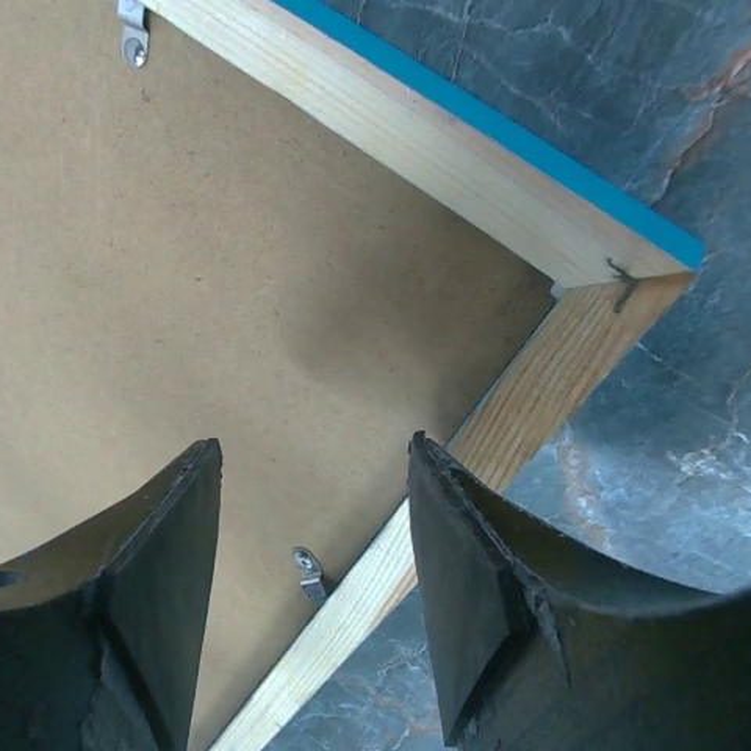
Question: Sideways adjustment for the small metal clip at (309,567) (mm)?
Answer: Left: 2 mm.

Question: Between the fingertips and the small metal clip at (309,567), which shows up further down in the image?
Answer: The small metal clip at (309,567).

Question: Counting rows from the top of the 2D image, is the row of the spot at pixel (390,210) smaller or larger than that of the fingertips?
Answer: Smaller.

